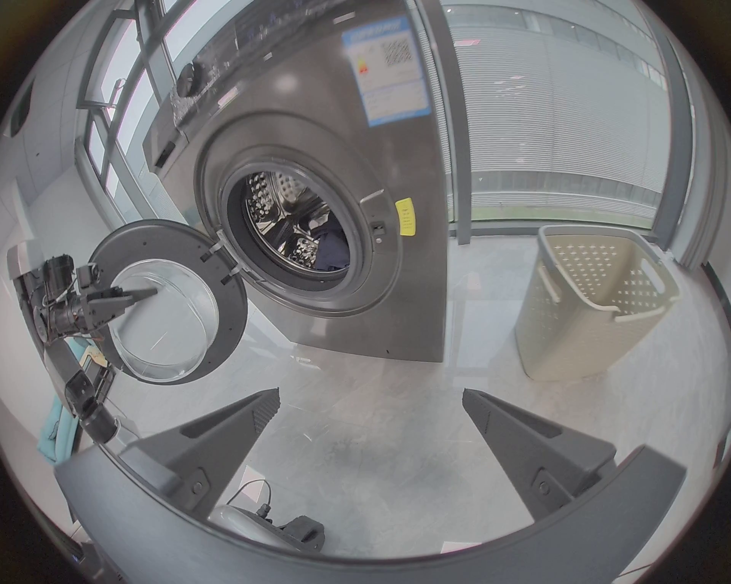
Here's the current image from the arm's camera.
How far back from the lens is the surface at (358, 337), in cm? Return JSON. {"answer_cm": 56}
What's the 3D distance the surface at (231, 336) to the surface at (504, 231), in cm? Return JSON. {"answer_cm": 125}
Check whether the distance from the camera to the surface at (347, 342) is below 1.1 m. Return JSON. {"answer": true}
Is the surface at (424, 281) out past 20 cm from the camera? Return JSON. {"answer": true}
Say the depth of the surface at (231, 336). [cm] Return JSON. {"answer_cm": 48}
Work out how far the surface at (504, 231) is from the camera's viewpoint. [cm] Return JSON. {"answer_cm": 88}
